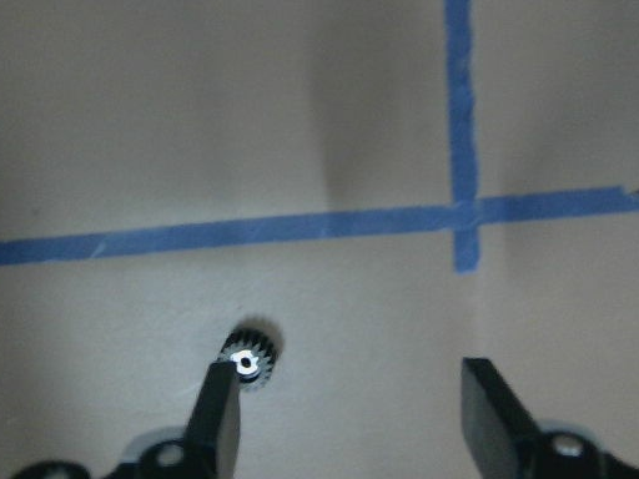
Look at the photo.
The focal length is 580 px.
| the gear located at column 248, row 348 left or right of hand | left |
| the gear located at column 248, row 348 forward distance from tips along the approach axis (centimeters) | 7 |
